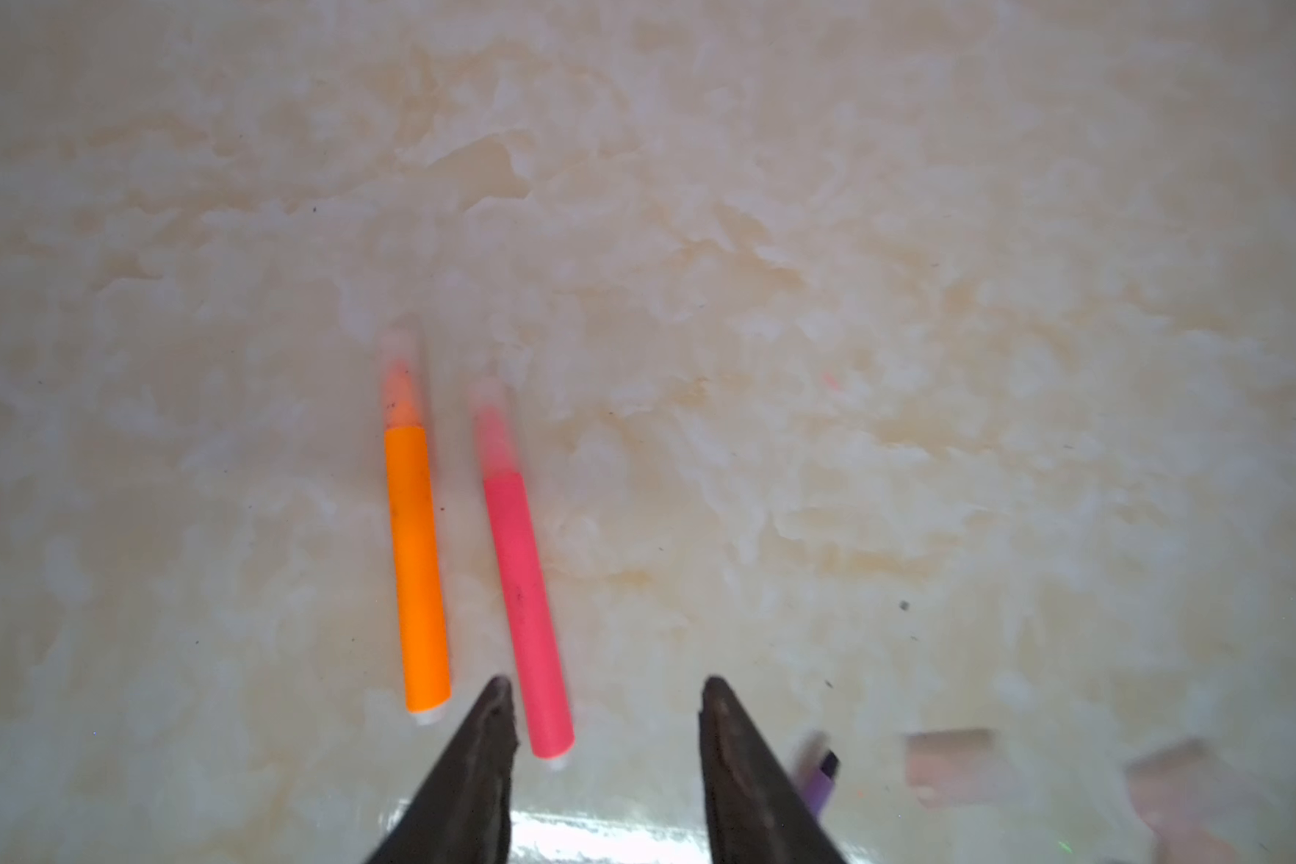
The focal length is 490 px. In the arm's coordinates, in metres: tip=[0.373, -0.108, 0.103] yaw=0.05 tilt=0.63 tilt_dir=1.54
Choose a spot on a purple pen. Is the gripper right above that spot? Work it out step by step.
Purple pen: pixel (815, 787)
Going straight down, the gripper lands at: (583, 608)
Error right in the image ≈ 0.084 m
Error up in the image ≈ -0.058 m
Image right, in the arm's axes = (cos(yaw), sin(yaw)) = (cos(0.05), sin(0.05)) = (0.999, 0.050)
Image up, in the arm's axes = (-sin(yaw), cos(yaw)) = (-0.050, 0.999)
Move = error right × image right + error up × image up = 0.084 × (0.999, 0.050) + (-0.058) × (-0.050, 0.999) = (0.087, -0.054) m
New position = tip + move = (0.373, -0.108) + (0.087, -0.054) = (0.460, -0.162) m
Length of the move = √(0.087² + (-0.054)²) = 0.102 m
Lined up (within 0.02 m)? 0.102 ≥ 0.02, so no
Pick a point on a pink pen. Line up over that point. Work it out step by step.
Pink pen: pixel (507, 502)
Going straight down, the gripper lands at: (583, 608)
Error right in the image ≈ -0.029 m
Error up in the image ≈ 0.038 m
Image right, in the arm's axes = (cos(yaw), sin(yaw)) = (cos(0.05), sin(0.05)) = (0.999, 0.050)
Image up, in the arm's axes = (-sin(yaw), cos(yaw)) = (-0.050, 0.999)
Move = error right × image right + error up × image up = -0.029 × (0.999, 0.050) + 0.038 × (-0.050, 0.999) = (-0.031, 0.037) m
New position = tip + move = (0.373, -0.108) + (-0.031, 0.037) = (0.342, -0.071) m
Length of the move = √((-0.031)² + 0.037²) = 0.048 m
Lined up before moving (within 0.02 m)? 0.048 ≥ 0.02, so no
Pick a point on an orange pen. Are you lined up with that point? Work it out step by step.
Orange pen: pixel (404, 422)
Going straight down, the gripper lands at: (583, 608)
Error right in the image ≈ -0.068 m
Error up in the image ≈ 0.065 m
Image right, in the arm's axes = (cos(yaw), sin(yaw)) = (cos(0.05), sin(0.05)) = (0.999, 0.050)
Image up, in the arm's axes = (-sin(yaw), cos(yaw)) = (-0.050, 0.999)
Move = error right × image right + error up × image up = -0.068 × (0.999, 0.050) + 0.065 × (-0.050, 0.999) = (-0.071, 0.062) m
New position = tip + move = (0.373, -0.108) + (-0.071, 0.062) = (0.302, -0.046) m
Length of the move = √((-0.071)² + 0.062²) = 0.094 m
Lined up (within 0.02 m)? 0.094 ≥ 0.02, so no
